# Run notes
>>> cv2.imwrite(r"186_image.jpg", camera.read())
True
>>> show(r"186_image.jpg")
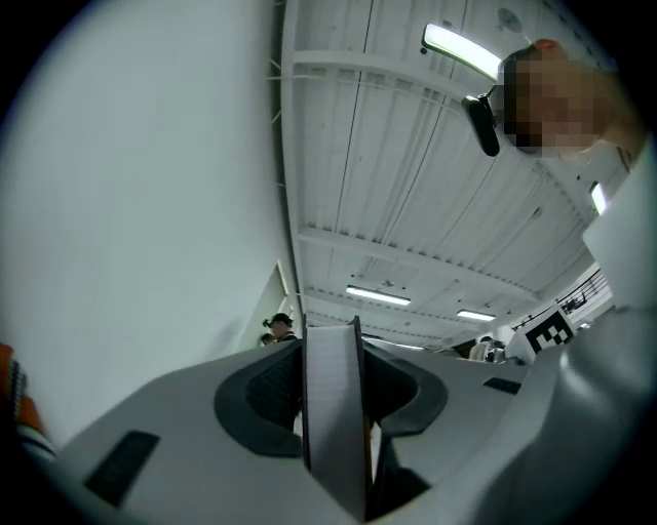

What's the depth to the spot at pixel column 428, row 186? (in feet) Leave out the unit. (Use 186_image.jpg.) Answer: 4.4
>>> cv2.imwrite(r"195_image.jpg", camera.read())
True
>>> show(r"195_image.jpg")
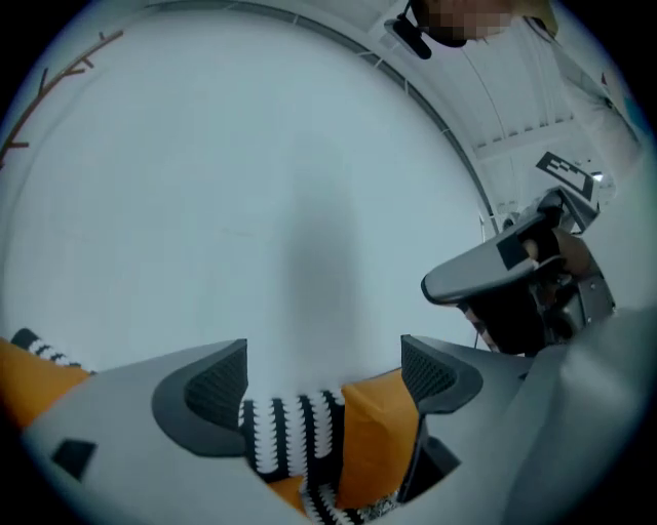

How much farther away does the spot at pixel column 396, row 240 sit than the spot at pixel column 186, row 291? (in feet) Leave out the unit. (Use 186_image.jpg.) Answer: 4.1
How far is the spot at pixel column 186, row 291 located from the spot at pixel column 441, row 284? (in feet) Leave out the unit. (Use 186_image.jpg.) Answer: 11.2
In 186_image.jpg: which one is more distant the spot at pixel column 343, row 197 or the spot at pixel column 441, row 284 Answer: spot at pixel column 441, row 284
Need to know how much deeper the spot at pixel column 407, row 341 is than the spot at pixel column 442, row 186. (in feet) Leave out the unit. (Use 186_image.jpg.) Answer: 12.3
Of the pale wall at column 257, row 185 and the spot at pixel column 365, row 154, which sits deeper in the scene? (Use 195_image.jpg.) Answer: spot at pixel column 365, row 154
